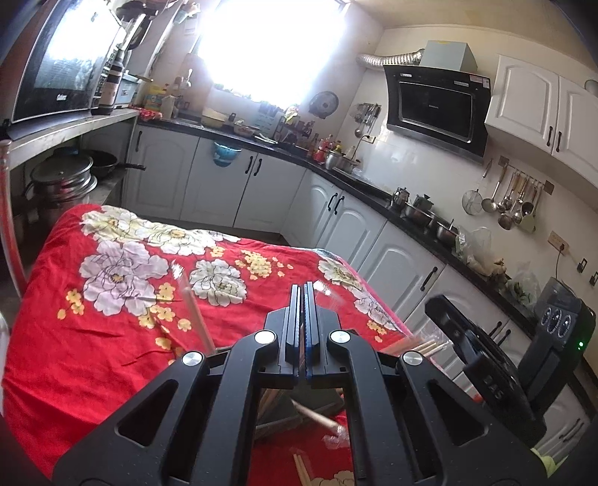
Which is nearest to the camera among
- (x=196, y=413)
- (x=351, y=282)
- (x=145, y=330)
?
(x=196, y=413)

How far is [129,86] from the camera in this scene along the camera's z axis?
0.697 m

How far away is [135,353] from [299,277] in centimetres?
38.9

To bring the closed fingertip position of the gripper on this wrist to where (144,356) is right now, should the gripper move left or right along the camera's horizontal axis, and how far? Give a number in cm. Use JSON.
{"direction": "left", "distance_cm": 19.7}

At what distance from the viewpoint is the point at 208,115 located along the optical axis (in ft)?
4.811

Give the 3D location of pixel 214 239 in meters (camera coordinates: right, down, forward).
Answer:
(-0.195, 0.001, 0.514)

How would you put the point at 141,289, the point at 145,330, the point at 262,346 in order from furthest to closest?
the point at 141,289 > the point at 145,330 > the point at 262,346

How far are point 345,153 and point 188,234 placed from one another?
182.9cm

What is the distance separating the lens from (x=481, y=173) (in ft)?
3.653

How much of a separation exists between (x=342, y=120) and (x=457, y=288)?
2026mm

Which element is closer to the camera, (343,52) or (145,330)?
(145,330)

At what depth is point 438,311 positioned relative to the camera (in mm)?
158

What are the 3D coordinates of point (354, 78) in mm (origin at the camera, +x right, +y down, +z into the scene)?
(599, -1712, 1974)

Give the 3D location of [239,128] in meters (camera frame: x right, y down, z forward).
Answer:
(-0.463, -0.871, 1.634)

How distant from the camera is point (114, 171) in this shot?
928 millimetres

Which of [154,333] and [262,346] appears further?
[154,333]

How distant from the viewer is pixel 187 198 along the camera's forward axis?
1406mm

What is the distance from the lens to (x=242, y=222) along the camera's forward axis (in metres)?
1.717

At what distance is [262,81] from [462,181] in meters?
1.825

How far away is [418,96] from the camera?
1.283 meters

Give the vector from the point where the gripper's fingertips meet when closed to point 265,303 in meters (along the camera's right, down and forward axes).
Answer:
(-0.060, 0.085, 0.282)

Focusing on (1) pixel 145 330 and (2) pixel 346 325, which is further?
(2) pixel 346 325

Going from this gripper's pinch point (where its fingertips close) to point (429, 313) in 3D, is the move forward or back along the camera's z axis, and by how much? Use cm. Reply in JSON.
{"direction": "forward", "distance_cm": 3.5}

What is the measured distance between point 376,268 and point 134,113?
59.95 inches

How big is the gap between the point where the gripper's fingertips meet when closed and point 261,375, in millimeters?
66

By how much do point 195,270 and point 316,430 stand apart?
33.2cm

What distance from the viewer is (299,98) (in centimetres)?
189.4
